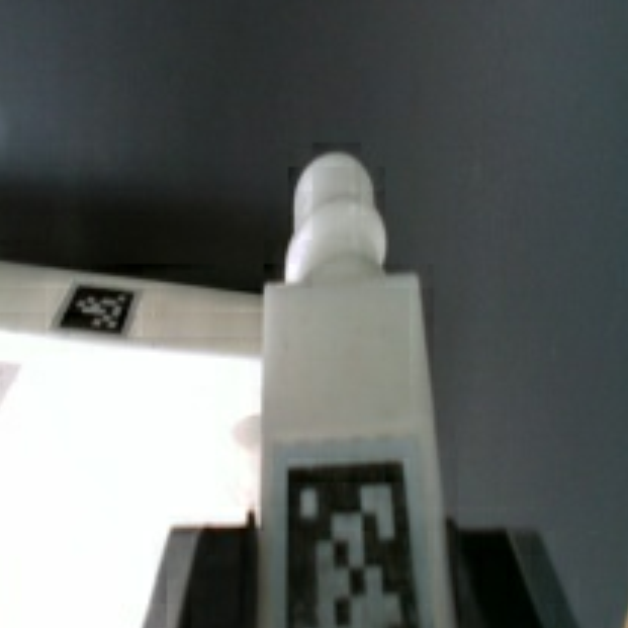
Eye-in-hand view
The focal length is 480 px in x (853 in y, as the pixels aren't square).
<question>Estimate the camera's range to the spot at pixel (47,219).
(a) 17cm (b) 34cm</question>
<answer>a</answer>
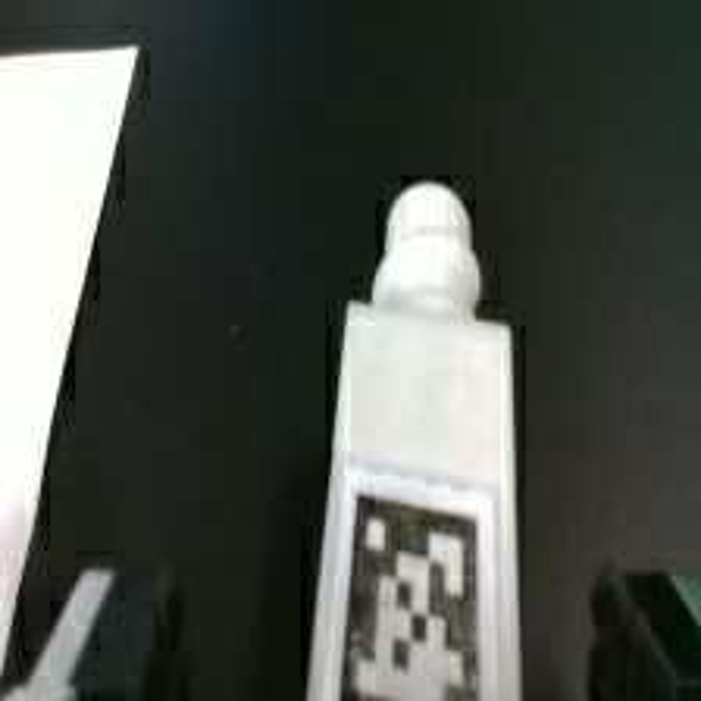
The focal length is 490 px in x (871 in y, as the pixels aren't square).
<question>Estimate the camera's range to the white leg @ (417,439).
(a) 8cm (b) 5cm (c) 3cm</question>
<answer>a</answer>
